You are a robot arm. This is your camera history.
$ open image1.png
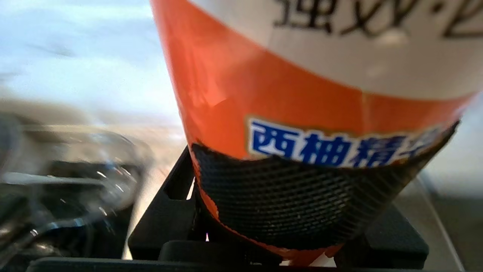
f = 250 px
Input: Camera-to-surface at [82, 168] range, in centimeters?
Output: Approximately 46 cm.
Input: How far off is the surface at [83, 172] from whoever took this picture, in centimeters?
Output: I'd estimate 45 cm.
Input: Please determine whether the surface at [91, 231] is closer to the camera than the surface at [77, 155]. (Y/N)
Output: Y
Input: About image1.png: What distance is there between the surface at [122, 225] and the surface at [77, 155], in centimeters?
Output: Just about 17 cm.
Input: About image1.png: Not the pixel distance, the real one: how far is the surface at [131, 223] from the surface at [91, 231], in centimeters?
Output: Somewhere around 6 cm.
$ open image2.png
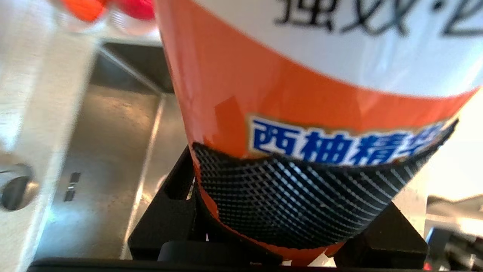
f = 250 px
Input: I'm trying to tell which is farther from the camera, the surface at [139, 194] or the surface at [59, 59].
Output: The surface at [139, 194], by depth.
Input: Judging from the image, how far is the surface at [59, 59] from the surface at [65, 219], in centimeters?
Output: Roughly 27 cm in a straight line.
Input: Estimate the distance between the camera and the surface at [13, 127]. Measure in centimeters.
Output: 39 cm.
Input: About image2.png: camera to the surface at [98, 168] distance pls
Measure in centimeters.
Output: Roughly 45 cm from the viewpoint.
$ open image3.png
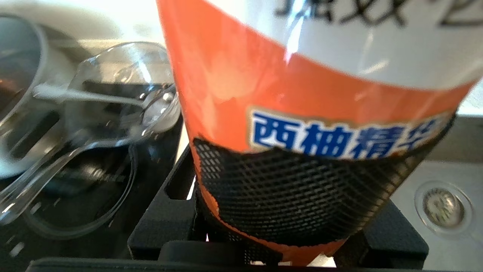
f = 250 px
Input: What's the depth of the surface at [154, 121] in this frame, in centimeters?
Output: Approximately 36 cm.
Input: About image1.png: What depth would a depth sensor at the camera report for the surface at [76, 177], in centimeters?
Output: It's roughly 45 cm from the lens.
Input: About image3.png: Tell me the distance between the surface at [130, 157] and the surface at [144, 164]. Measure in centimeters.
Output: Roughly 3 cm in a straight line.
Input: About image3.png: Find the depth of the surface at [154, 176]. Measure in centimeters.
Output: Close to 35 cm.
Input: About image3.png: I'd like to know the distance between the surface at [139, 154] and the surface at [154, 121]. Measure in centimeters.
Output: That's roughly 5 cm.
